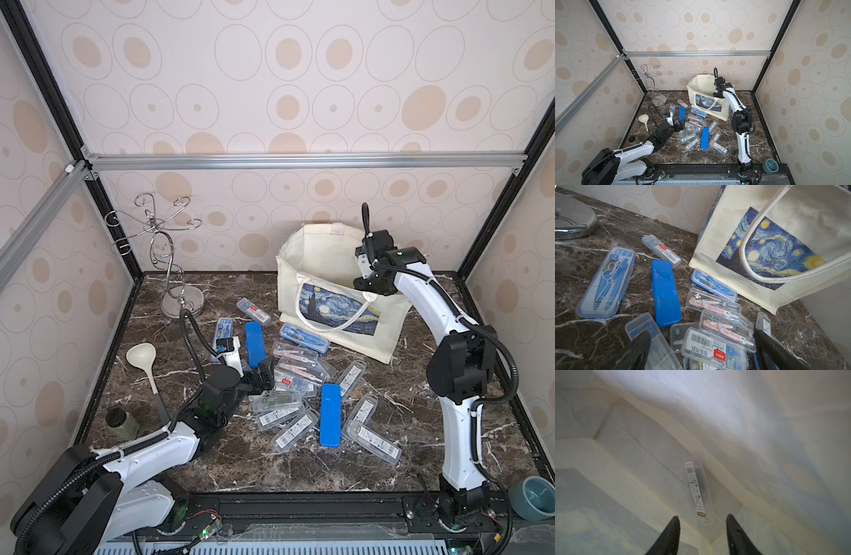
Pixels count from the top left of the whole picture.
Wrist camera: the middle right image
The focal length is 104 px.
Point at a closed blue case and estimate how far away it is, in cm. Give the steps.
Pixel: (665, 292)
Edge pixels: (661, 260), (669, 325)
Apparent span = √((669 − 661)² + (325 − 260)²) = 65 px
Physical span ≈ 15.7 cm
Depth = focal length × physical span / apparent span = 104 × 15.7 / 65 = 25.1 cm
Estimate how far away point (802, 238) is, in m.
0.222
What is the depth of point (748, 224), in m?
0.232
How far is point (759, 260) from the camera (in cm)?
28.4
